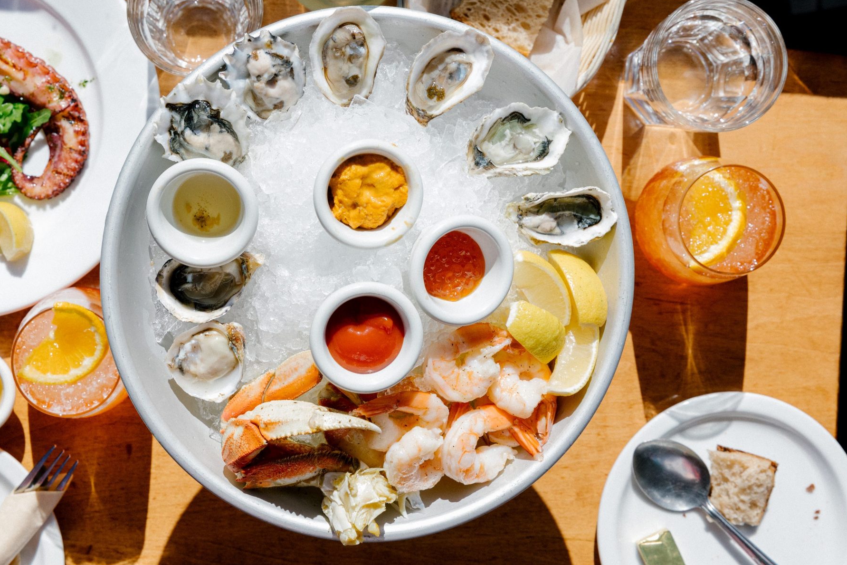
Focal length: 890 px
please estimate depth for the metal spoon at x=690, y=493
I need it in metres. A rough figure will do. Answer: Approximately 0.60m.
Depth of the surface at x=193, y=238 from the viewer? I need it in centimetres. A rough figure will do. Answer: 50cm.
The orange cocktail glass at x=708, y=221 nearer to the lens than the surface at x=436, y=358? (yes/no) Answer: no
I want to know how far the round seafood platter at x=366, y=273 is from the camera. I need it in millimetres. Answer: It's 520mm away.
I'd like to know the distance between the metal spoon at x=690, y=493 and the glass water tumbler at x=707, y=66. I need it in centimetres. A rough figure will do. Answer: About 29cm, straight-line.
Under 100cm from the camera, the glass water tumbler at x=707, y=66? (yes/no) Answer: yes
